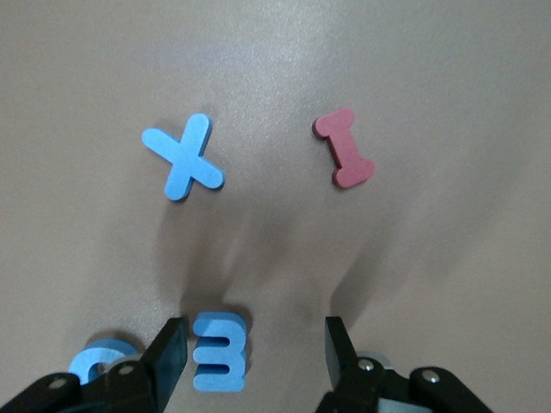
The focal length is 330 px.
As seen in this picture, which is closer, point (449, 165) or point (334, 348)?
point (334, 348)

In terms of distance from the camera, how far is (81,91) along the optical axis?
0.14 m

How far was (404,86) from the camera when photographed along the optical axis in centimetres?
14.4

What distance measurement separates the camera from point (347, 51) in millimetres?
141

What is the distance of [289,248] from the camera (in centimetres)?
15.3

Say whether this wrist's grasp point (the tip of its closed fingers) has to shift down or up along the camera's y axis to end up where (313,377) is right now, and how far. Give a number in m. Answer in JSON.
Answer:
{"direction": "down", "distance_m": 0.024}

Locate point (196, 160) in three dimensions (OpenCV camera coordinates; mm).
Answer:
(-33, -20, 138)

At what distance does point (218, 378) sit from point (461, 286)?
12.3cm

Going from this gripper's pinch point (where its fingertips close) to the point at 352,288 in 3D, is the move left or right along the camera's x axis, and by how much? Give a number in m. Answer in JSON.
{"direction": "right", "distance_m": 0.046}

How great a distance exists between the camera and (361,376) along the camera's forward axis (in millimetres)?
105

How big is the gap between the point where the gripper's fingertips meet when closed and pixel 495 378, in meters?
0.12

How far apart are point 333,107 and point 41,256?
0.15 m

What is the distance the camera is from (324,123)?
0.454ft

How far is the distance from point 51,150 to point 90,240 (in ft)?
0.14

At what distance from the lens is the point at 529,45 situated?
0.14 metres

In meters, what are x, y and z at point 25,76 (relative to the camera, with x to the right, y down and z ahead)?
(-0.106, -0.055, 0.138)

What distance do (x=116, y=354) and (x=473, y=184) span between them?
18.1cm

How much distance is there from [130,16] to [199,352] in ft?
0.49

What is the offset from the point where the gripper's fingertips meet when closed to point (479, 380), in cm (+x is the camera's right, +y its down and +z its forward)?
(11.2, 2.7, 0.2)

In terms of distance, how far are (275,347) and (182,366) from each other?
43 millimetres

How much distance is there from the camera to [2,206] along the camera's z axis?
14.6cm

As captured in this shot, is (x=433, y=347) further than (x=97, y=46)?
Yes

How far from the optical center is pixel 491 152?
149 millimetres

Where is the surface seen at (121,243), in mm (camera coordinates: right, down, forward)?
(-71, 16, 150)
